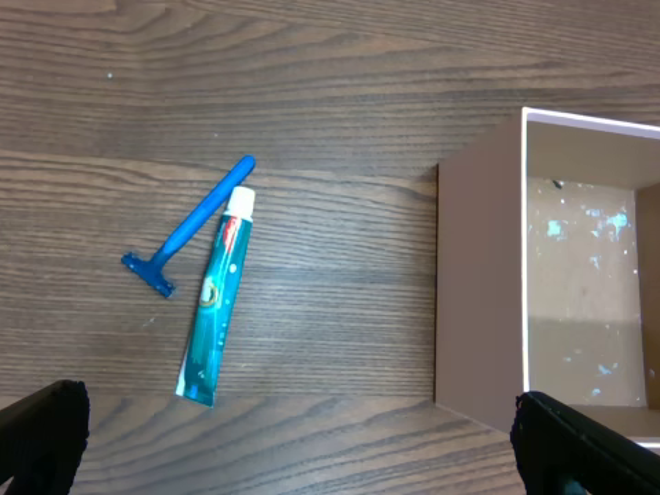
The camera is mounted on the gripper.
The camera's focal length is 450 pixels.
Prompt: Out of the spot at pixel (575, 318) and the spot at pixel (569, 135), which one is the farther away?
Response: The spot at pixel (575, 318).

Prompt: What is the depth value of the spot at pixel (299, 268)?
Response: About 12.6 in.

Prompt: Estimate depth: the spot at pixel (213, 72).
Response: About 12.8 in.

Prompt: From the camera, how far is the spot at pixel (195, 87)?
Response: About 12.6 in.

Prompt: What's the length of the vector from the spot at pixel (448, 222) to the spot at pixel (195, 87)?
Response: About 8.3 in.

Prompt: Compute the depth of the spot at pixel (448, 222) in camera coordinates.
Response: About 13.1 in.

